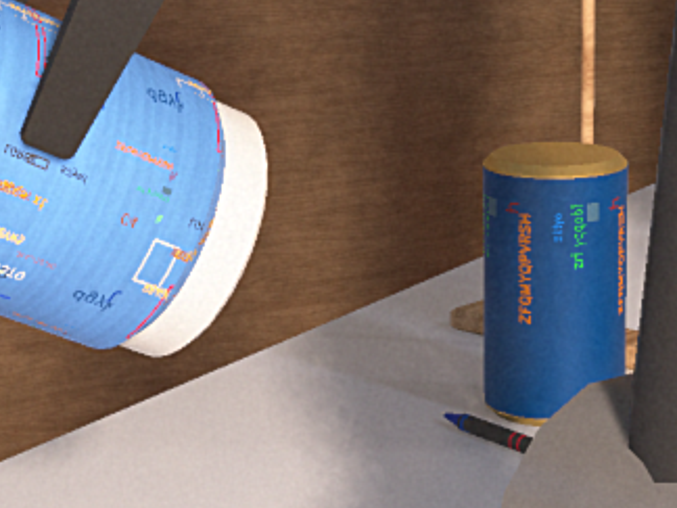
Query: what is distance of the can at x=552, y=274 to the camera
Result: about 39.6 inches
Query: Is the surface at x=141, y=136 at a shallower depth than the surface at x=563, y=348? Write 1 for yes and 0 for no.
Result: 1
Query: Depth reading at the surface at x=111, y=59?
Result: about 23.8 inches
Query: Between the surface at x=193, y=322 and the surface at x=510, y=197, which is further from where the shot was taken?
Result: the surface at x=510, y=197
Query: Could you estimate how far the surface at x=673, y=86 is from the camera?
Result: about 21.3 inches
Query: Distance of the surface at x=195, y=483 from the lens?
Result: about 37.9 inches
